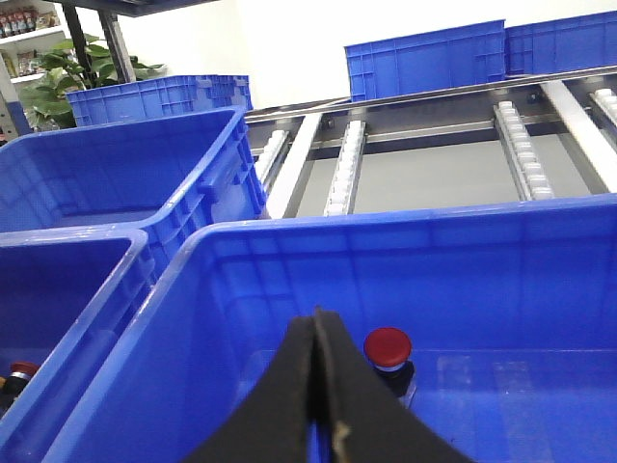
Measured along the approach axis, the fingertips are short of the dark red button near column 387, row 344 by 24 centimetres.
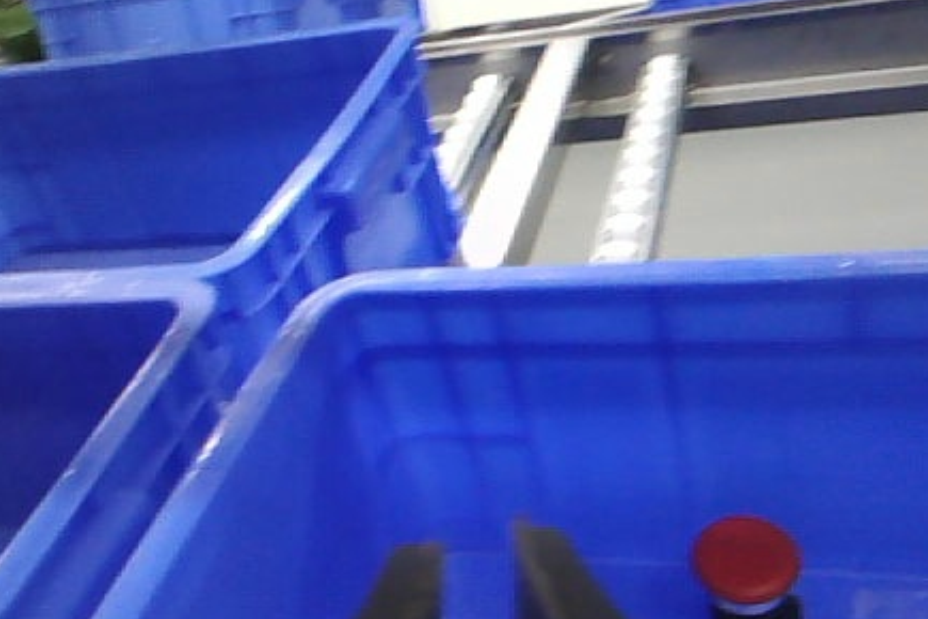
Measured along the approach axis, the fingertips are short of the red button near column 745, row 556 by 24 centimetres.
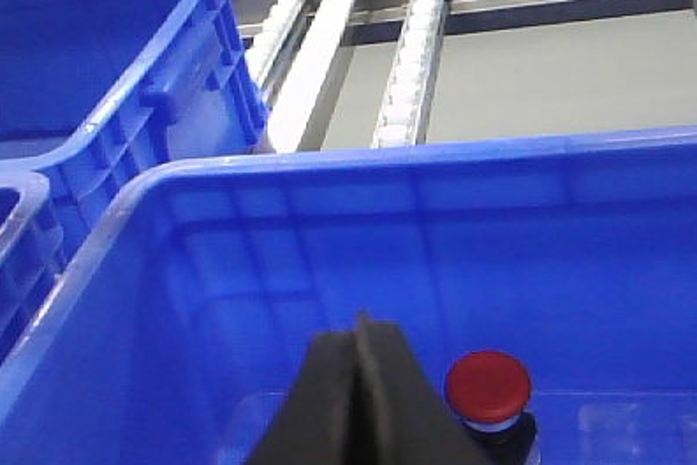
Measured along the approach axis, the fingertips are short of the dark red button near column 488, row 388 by 23 centimetres.
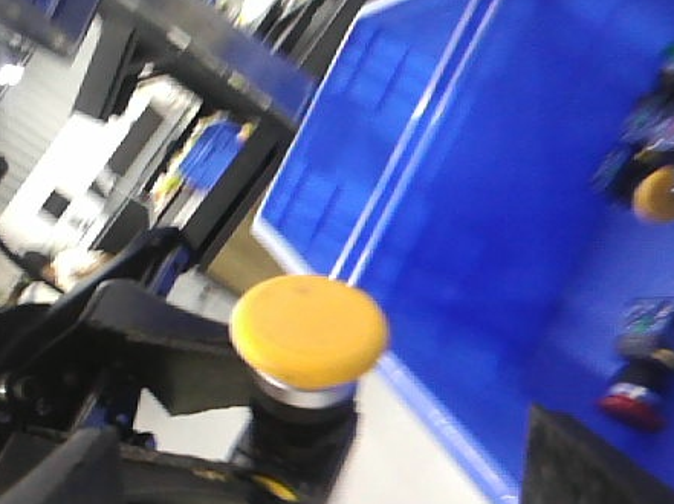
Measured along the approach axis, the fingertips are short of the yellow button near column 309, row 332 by 7 centimetres.
